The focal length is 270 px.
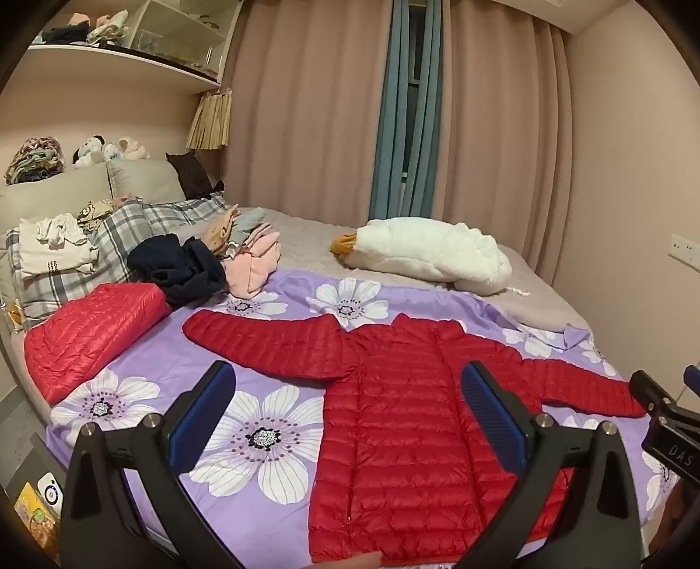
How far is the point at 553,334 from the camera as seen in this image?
2.164 ft

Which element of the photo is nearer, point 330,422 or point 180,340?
point 330,422

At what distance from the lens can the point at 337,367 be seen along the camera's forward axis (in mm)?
470

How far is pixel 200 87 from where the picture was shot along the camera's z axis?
111.4 cm

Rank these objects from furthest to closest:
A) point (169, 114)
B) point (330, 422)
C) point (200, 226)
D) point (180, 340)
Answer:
point (169, 114)
point (200, 226)
point (180, 340)
point (330, 422)

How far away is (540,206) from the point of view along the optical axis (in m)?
1.268

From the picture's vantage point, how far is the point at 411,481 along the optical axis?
27.4 centimetres

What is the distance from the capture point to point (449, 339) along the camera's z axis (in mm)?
606

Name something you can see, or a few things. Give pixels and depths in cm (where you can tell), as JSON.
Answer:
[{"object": "purple flowered quilt", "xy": [263, 433], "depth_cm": 35.1}, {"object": "folded red jacket", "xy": [88, 328]}, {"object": "red quilted puffer jacket", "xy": [394, 407], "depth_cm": 39.9}, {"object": "white plush goose", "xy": [429, 254], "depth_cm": 79.3}]

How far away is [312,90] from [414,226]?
113.3 centimetres

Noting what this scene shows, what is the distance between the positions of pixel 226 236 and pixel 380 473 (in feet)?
2.432

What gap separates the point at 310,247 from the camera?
110.0 centimetres

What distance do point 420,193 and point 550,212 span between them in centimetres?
85.5

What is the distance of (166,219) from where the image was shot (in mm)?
930

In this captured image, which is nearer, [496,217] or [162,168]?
[162,168]

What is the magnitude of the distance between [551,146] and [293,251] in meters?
1.581

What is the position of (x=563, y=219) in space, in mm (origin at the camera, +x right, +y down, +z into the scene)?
(1312, -422, 1237)

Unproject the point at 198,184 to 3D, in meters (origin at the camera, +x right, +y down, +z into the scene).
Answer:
(-0.846, -0.572, 1.238)
